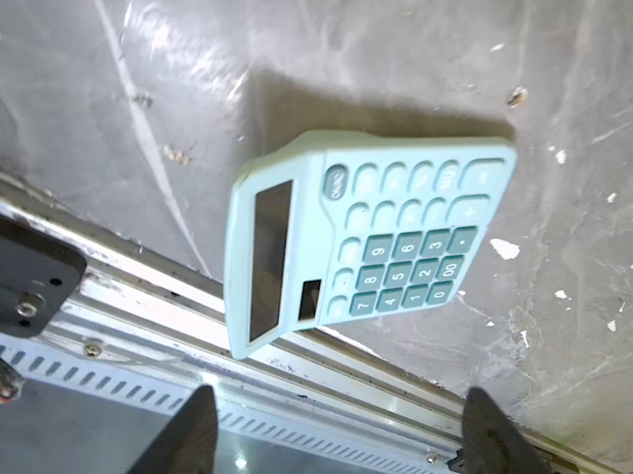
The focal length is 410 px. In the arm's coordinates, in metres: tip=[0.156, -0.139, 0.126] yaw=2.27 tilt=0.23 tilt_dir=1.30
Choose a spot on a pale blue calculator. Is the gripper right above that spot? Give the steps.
Pale blue calculator: pixel (356, 216)
Going straight down, the gripper lands at: (301, 154)
Offset right in the picture: about 0.025 m
Offset up in the picture: about -0.038 m
Picture right, in the arm's axes = (cos(yaw), sin(yaw)) = (cos(2.27), sin(2.27)) = (-0.644, 0.765)
Picture up, in the arm's axes = (-sin(yaw), cos(yaw)) = (-0.765, -0.644)
Move = offset right * picture right + offset up * picture up = 0.025 * (-0.644, 0.765) + (-0.038) * (-0.765, -0.644) = (0.013, 0.044) m
Goal = tip + move = (0.156, -0.139) + (0.013, 0.044) = (0.169, -0.095) m
Distance to move = sqrt(0.013^2 + 0.044^2) = 0.046 m
Lined up (within 0.02 m)? 0.046 >= 0.02, so no
